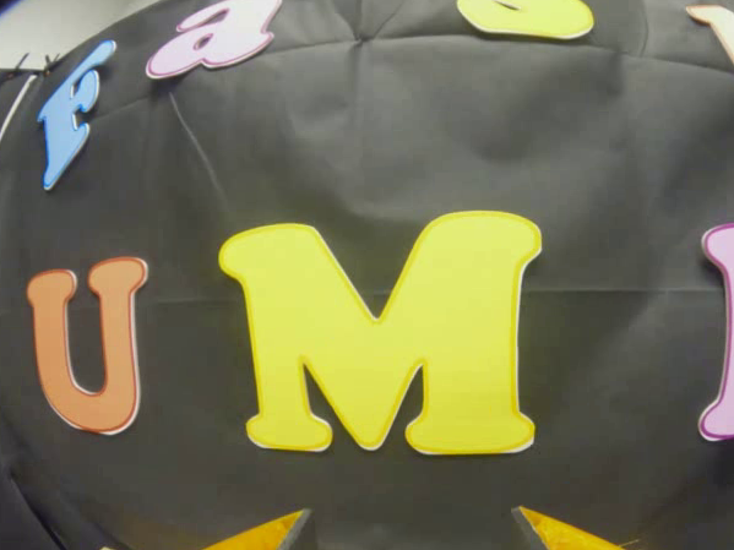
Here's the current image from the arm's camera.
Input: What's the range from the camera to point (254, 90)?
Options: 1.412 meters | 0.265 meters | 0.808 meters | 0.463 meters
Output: 0.463 meters
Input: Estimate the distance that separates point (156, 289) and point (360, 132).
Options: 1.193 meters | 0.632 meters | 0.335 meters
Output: 0.335 meters
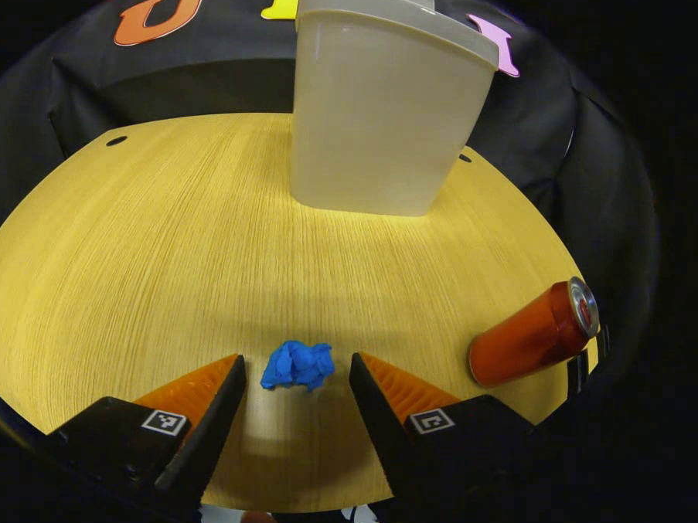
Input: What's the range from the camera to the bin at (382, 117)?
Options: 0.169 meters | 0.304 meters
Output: 0.169 meters
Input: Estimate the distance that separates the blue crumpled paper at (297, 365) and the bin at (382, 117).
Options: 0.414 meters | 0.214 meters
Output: 0.214 meters
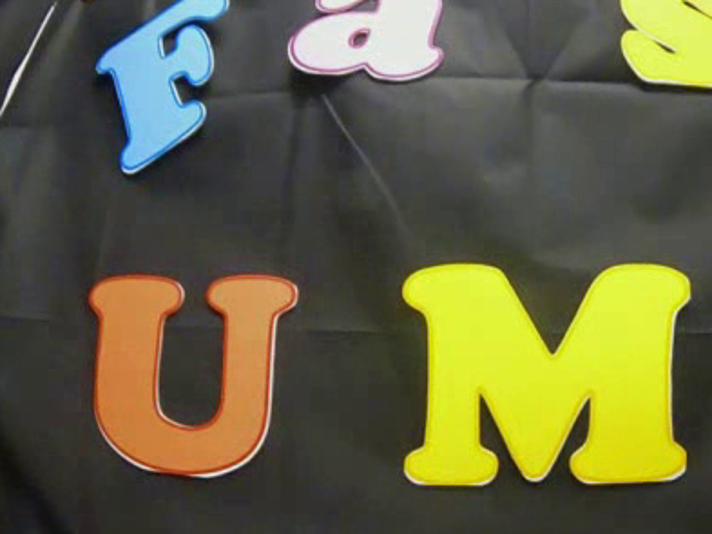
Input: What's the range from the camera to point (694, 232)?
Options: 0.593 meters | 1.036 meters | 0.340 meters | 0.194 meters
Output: 0.593 meters
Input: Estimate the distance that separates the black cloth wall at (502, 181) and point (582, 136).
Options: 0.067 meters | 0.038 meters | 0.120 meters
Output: 0.120 meters
